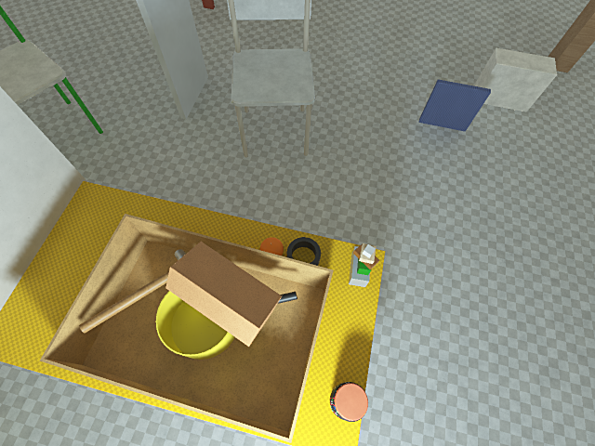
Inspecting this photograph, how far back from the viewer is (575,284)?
1.867 m

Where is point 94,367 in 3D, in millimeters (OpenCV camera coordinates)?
(-553, 393, 945)

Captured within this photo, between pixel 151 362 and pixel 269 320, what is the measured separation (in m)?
0.340

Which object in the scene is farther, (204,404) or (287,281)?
(287,281)

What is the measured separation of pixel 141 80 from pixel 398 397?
8.446 feet

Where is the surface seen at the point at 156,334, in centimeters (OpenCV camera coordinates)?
(-40.0, 31.8, 98.7)

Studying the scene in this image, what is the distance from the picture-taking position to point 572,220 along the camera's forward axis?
2047 mm

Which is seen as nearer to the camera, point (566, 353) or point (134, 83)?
point (566, 353)

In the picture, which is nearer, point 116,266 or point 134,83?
point 116,266

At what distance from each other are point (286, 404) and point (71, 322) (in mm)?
583

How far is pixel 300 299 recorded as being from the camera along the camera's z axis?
104.3 centimetres

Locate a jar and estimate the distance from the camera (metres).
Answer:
(349,401), 0.838 metres

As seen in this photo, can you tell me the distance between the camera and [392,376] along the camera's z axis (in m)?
1.640

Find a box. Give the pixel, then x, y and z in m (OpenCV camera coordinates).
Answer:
(222, 292), at (-0.174, 0.161, 0.809)

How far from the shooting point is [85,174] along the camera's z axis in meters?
2.116

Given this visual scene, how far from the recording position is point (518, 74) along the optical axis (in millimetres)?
2212

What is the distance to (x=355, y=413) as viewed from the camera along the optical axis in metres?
0.827

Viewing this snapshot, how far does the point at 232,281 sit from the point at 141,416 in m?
1.137

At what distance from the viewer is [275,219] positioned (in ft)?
6.576

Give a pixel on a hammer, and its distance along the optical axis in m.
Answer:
(127, 299), 0.893 m
